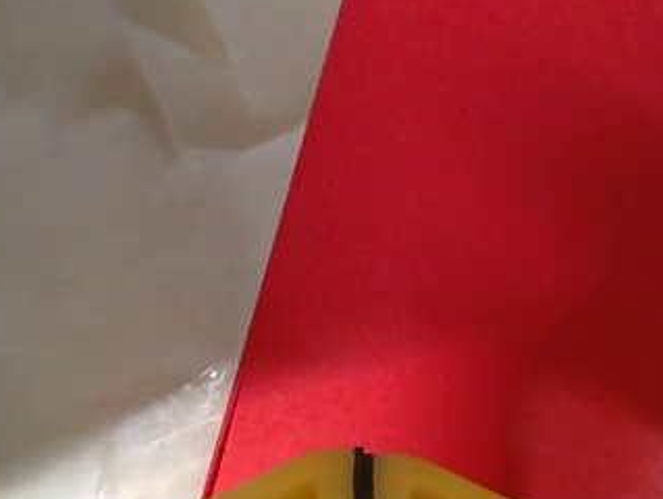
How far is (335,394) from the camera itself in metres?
0.113

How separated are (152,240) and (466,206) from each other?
41mm

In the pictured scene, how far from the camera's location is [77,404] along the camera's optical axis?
0.321 ft

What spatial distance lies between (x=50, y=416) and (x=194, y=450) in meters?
0.020

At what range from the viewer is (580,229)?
111mm

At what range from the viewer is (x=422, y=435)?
119mm

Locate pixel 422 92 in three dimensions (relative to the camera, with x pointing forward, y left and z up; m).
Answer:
(0.101, -0.011, 0.020)

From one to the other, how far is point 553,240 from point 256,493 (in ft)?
0.178

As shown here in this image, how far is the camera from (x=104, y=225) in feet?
0.298

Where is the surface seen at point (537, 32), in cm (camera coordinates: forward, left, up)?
(10.1, -2.6, 2.7)

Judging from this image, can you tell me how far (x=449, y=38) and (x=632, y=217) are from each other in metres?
0.036

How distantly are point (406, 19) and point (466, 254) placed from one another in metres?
0.033

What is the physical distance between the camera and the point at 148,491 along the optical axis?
0.108m

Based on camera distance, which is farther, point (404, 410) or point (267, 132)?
point (404, 410)

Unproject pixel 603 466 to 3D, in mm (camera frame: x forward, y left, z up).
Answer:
(125, -41, -33)

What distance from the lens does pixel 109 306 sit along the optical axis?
95 millimetres

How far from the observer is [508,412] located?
0.393ft

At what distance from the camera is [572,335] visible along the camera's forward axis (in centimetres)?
11.7

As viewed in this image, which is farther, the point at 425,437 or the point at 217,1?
the point at 425,437

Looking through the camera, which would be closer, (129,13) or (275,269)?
(129,13)
